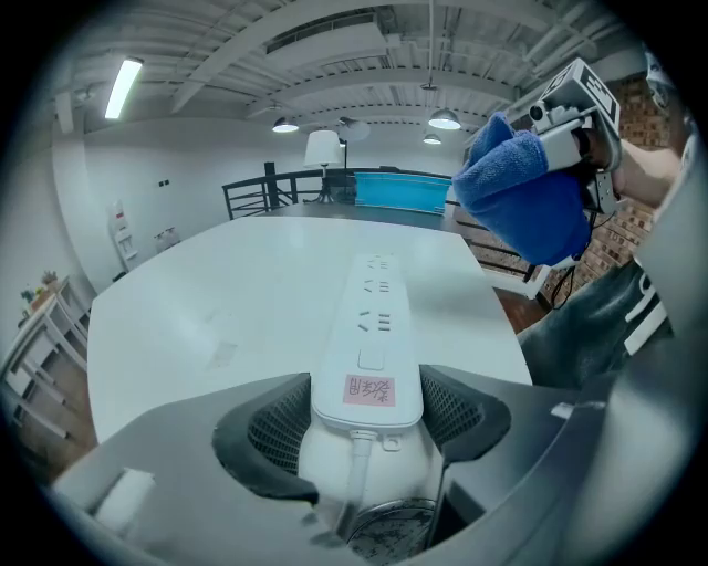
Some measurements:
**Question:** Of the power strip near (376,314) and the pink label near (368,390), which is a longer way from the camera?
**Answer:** power strip

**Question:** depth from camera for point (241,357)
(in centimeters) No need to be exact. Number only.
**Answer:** 11

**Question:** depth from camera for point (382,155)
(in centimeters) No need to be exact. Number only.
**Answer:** 398

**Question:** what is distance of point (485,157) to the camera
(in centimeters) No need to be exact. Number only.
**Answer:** 10

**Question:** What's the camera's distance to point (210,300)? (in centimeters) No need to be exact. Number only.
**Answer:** 17

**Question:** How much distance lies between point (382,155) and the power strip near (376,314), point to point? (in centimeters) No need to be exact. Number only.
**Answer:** 537

